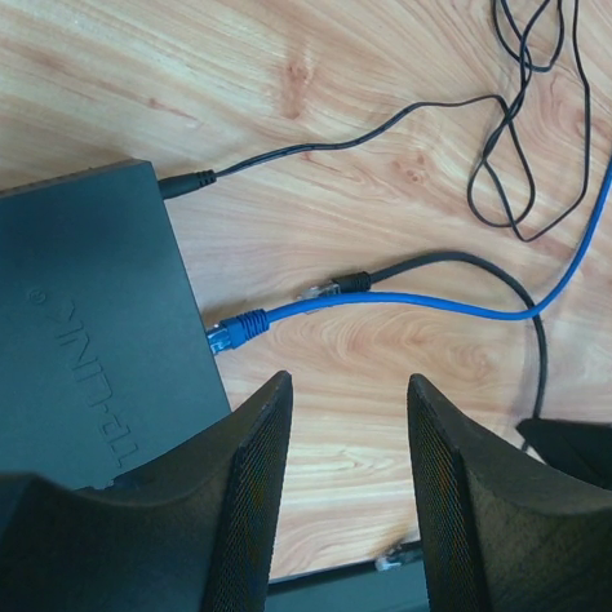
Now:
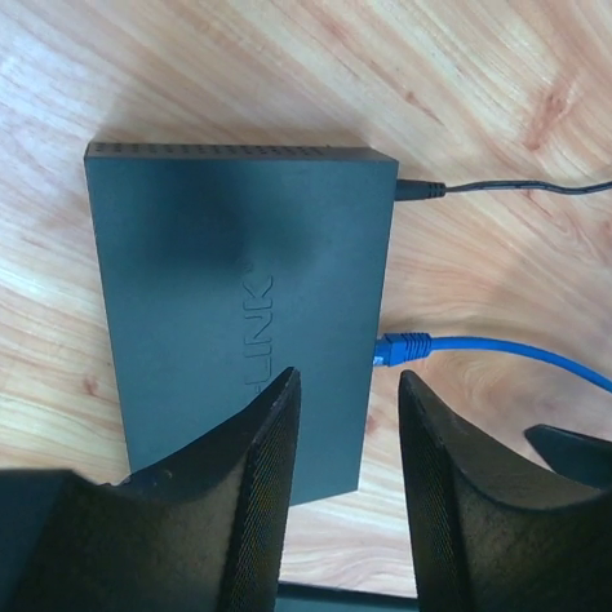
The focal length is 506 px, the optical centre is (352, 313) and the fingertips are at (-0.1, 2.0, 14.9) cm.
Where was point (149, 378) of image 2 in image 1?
out of view
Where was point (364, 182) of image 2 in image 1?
[125, 190]
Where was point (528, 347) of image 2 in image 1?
[369, 294]
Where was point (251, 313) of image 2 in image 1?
[64, 339]
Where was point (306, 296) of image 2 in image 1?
[114, 308]
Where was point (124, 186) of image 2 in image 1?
out of view
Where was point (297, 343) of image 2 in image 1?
[126, 354]
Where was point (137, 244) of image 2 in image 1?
out of view
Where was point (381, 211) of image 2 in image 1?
[154, 211]
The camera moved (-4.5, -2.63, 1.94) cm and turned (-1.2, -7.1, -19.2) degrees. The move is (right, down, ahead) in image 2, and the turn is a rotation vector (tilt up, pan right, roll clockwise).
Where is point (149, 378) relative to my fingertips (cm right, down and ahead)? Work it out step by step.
Match in image 1: out of view, so can't triangulate
Depth ≈ 17.7 cm
Right of the camera = (x − centre x) × depth ÷ focal length = (149 − 352) × 17.7 ÷ 506 = -7.1 cm
Down from the camera = (y − centre y) × depth ÷ focal length = (378 − 313) × 17.7 ÷ 506 = 2.3 cm
From the fingertips = (right, down, depth) − fingertips = (-7.1, 2.3, 17.7) − (-0.1, 2.0, 14.9) = (-7.0, 0.3, 2.8) cm
Between the fingers? no
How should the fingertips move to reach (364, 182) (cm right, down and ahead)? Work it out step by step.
Match in image 1: (125, 190)
Lens distortion: small
Corrected for the turn = (125, 190) rotated by (1.2, 7.1, 19.2) degrees = (246, 129)
Shift in x = 246 − 364 = -118 px
Pixels from centre = 246 − 352 = -106 px
Depth = (focal length × move right − pixels from centre × move ahead) ÷ shift = (506 × (-4.5) − (-106) × 1.94) ÷ (-118) = (-2277 − (-205.64)) ÷ (-118) = -2071.36 ÷ (-118) = 17.6 cm
Right of the camera = (x − centre x) × depth ÷ focal length = (364 − 352) × 17.6 ÷ 506 = 0.4 cm
Down from the camera = (y − centre y) × depth ÷ focal length = (182 − 313) × 17.6 ÷ 506 = -4.6 cm
From the fingertips = (right, down, depth) − fingertips = (0.4, -4.6, 17.6) − (-0.1, 2.0, 14.9) = (0.5, -6.6, 2.7) cm
Between the fingers? no
